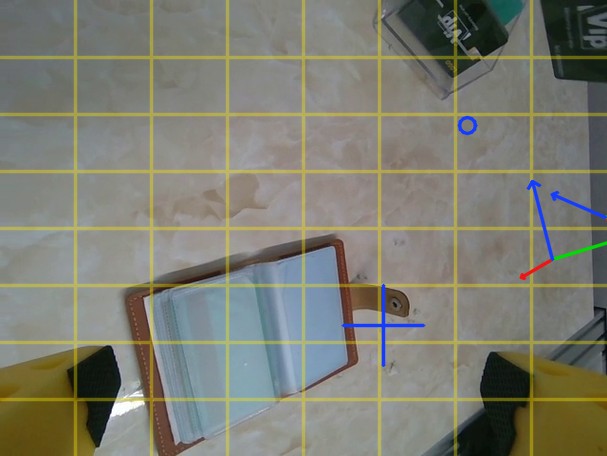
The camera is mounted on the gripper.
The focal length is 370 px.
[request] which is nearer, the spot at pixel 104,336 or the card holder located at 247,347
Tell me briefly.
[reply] It looks like the spot at pixel 104,336 is nearer.
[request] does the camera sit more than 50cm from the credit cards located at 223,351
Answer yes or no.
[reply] no
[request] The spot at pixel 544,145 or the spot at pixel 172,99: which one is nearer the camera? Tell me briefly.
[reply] The spot at pixel 172,99 sits closer.
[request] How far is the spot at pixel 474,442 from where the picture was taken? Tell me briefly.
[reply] It's 40.8cm away.
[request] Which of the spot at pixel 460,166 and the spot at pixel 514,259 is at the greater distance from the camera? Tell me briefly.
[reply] The farther one is the spot at pixel 514,259.
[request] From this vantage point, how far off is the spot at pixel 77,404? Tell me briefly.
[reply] It's about 7.9cm away.
